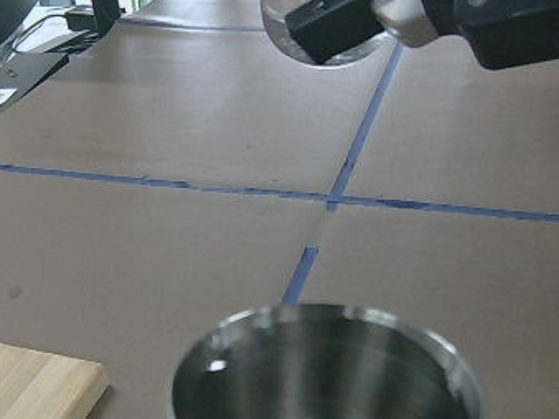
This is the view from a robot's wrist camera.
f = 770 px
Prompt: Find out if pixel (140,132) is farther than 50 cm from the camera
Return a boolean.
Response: True

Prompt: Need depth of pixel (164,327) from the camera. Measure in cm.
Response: 51.1 cm

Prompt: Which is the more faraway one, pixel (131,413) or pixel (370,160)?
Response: Pixel (370,160)

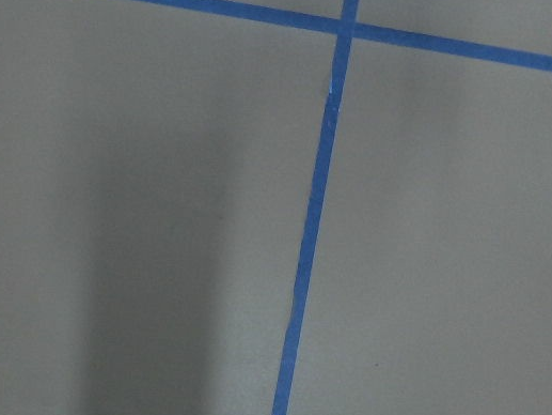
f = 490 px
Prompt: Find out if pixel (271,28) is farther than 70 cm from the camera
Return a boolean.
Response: False

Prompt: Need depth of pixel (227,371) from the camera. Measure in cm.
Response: 34.6 cm

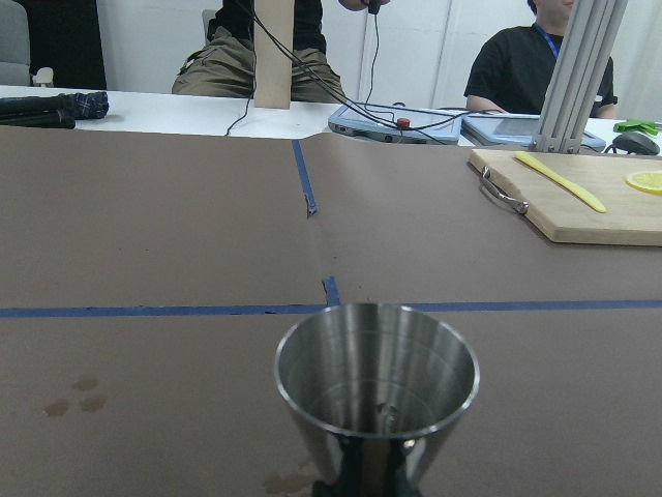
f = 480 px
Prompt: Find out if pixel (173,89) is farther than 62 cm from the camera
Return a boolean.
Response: True

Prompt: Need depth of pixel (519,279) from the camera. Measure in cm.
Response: 40.9 cm

